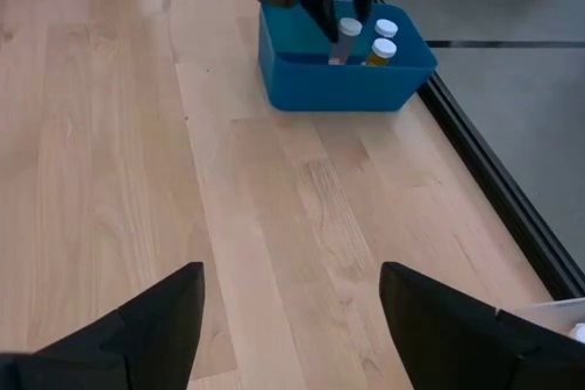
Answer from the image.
Does the end effector need a leftward or rightward shift to align with the blue bin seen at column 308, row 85? Reply in plain English.
From the hand's current position, the blue bin is to the right.

How far ahead along the tool axis is the blue bin from the TCP? Give it in inches. Reply in plain English.
Along the gripper's pointing direction, the blue bin lies ahead of the fingertips by 12.6 inches.

How far away from the fingertips is the small pale medicine bottle seen at column 350, row 27? Give it in inches. Reply in plain English.
The gap from the gripper tips to the small pale medicine bottle seen at column 350, row 27 is around 15.8 inches.

What up/down adjustment of the end effector, in its own frame, centers it on the blue bin? Give it in inches. Reply in plain English.
According to the wrist camera, the blue bin sits relative to the claw's center line at 1.6 inches up.

